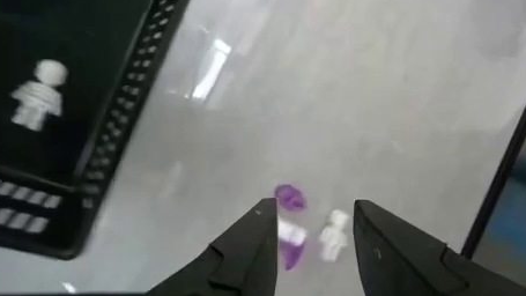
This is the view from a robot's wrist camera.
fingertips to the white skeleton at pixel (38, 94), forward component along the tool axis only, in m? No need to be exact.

Still 0.08 metres.

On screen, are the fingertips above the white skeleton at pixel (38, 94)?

No.

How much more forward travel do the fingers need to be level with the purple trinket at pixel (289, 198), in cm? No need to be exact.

13 centimetres from the fingertips.

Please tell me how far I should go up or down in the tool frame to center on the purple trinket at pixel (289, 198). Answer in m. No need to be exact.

You'd move 0.06 metres down.

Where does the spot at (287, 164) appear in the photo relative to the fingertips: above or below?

The spot at (287, 164) appears above the fingertips in the photo.

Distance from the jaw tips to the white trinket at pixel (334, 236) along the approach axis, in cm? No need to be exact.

About 13 centimetres along the axis.

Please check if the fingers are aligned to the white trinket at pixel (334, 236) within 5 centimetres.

No

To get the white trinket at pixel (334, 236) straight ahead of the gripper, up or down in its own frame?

Shift down.

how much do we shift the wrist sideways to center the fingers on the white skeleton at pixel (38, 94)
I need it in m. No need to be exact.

Roughly 0.13 metres left.

